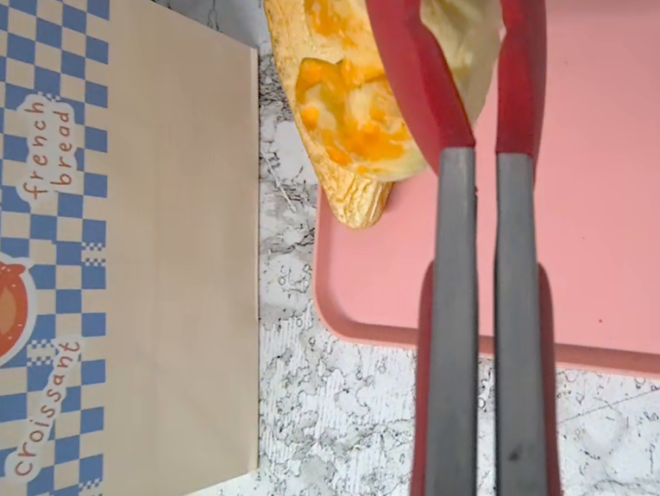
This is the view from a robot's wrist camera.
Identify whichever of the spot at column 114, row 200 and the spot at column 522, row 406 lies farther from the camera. spot at column 114, row 200
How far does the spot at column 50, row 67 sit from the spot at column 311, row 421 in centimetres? 23.7
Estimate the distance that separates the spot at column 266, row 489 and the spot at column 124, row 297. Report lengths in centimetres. 15.5
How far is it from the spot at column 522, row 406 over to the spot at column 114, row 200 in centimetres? 31.6
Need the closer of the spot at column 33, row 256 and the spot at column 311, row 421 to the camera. spot at column 33, row 256
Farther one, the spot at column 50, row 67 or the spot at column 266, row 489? spot at column 266, row 489
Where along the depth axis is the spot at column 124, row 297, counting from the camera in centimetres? 36.6
